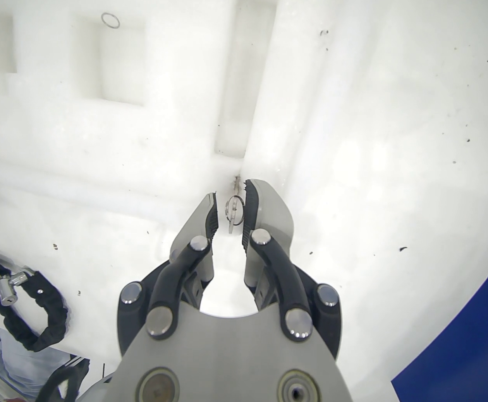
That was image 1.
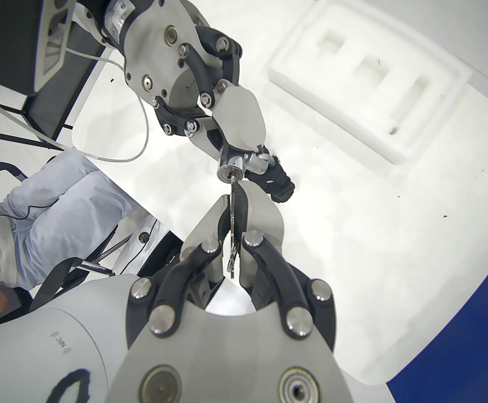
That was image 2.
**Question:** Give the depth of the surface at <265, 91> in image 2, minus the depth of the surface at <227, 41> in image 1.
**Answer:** 28.4 cm

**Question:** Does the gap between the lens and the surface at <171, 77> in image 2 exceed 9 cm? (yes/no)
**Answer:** yes

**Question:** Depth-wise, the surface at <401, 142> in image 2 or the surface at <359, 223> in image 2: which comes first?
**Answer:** the surface at <401, 142> in image 2

